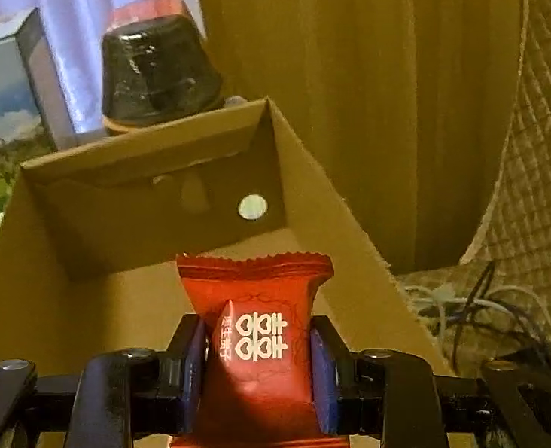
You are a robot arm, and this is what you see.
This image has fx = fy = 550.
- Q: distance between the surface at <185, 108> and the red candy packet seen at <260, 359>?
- Just about 43.4 cm.
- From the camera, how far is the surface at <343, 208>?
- It's 30.9 cm away.
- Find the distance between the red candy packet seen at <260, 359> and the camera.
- Looks like 13.0 cm.
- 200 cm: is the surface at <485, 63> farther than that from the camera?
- no
